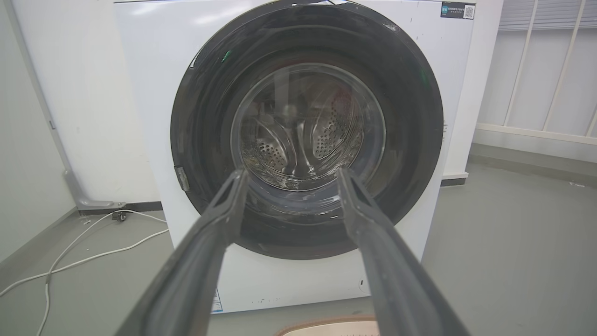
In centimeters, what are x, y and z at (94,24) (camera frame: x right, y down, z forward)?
(-75.0, -50.1, 80.0)

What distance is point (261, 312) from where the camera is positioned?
0.625 meters

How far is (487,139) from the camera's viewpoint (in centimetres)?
157.4

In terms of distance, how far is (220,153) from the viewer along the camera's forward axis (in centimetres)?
43.6

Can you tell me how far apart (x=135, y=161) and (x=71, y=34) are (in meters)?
0.536

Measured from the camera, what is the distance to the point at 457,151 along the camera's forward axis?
1.198 m

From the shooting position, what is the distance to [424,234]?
57.0 cm

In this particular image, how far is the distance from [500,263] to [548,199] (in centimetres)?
67.9

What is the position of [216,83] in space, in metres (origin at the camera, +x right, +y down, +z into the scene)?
(-0.134, -0.127, 0.373)

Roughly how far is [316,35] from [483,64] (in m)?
1.106

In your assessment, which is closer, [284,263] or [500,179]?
[284,263]

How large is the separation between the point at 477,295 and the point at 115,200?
4.911 ft

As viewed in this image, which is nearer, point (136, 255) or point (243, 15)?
point (243, 15)

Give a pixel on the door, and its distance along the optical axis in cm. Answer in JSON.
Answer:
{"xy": [205, 116], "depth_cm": 39.3}

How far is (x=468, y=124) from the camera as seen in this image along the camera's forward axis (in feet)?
3.754

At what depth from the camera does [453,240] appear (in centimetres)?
87.3

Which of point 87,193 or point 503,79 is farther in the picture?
point 503,79

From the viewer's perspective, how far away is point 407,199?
47.2cm
